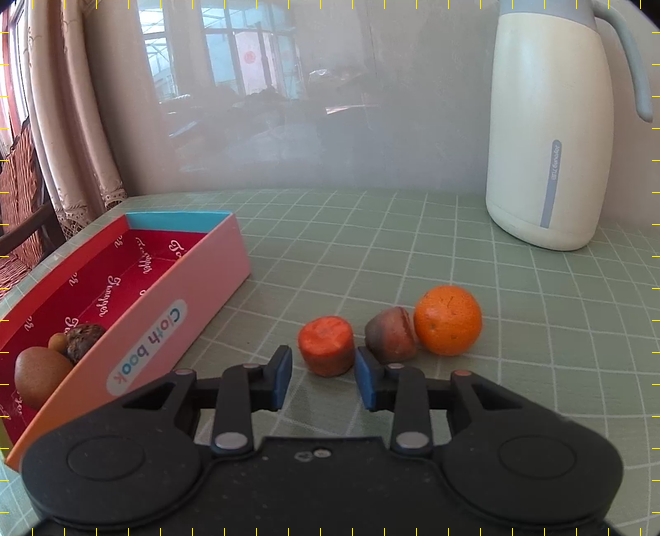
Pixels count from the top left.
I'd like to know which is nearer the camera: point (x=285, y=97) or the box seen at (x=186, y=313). box seen at (x=186, y=313)
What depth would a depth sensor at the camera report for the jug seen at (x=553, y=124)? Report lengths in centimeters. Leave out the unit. 16.7
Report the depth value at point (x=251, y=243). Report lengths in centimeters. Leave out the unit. 30.6
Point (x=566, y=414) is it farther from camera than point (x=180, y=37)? no
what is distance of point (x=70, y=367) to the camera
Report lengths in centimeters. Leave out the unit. 15.9
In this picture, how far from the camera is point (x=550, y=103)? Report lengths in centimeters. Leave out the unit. 16.0
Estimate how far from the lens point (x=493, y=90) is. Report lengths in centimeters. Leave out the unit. 20.8
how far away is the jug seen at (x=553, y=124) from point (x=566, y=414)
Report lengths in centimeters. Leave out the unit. 20.8
